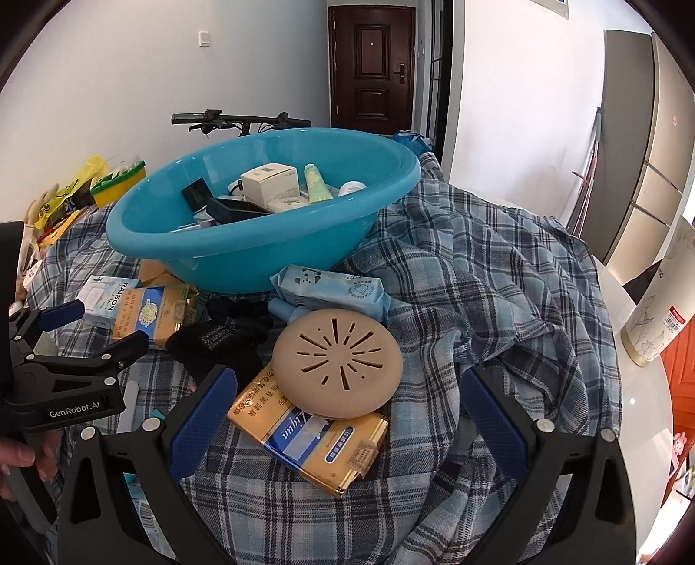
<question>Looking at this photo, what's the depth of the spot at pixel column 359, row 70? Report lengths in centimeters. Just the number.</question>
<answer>286</answer>
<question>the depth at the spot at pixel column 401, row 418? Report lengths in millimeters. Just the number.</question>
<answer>149</answer>
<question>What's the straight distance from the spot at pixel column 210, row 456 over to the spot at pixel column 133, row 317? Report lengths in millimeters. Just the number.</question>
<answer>136</answer>
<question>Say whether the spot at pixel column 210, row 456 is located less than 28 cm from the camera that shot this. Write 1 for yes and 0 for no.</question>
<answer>1</answer>
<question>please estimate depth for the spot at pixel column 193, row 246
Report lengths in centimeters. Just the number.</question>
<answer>13</answer>
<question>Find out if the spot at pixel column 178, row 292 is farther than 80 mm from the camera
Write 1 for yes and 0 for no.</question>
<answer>1</answer>
